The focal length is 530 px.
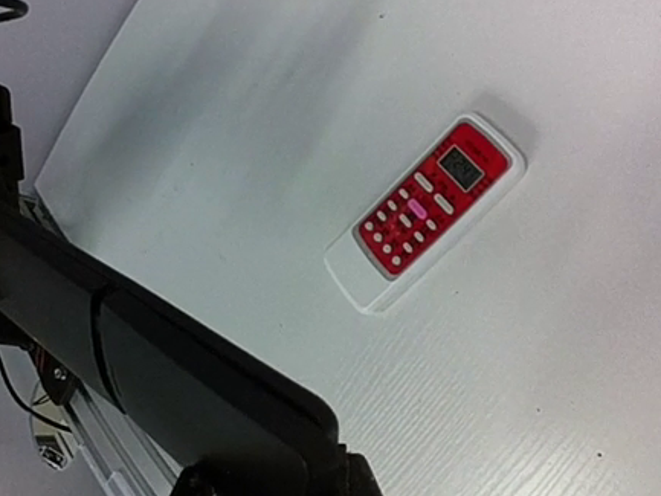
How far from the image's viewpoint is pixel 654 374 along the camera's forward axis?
9.33 inches

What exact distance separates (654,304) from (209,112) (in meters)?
0.37

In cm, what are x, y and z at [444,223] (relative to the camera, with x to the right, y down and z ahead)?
(6.6, -1.4, 29.7)

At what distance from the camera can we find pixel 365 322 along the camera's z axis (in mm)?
328

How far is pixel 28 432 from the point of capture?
0.48m

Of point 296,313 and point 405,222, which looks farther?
point 296,313

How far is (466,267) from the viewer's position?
0.992 feet

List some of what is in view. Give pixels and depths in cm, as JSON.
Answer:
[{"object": "remote", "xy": [426, 212], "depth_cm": 30.4}]

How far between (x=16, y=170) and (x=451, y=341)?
0.817 feet

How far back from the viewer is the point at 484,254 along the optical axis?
0.979 ft

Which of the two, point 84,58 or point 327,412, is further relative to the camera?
point 84,58

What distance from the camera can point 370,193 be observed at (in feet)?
1.13

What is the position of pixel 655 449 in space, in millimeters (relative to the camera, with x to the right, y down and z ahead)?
(172, 106, 227)

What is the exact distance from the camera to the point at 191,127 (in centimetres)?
44.8

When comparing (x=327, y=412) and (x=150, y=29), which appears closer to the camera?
(x=327, y=412)

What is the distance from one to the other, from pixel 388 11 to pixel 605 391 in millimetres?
296

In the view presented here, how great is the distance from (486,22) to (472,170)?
11.3 cm

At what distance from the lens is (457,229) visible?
11.69 inches
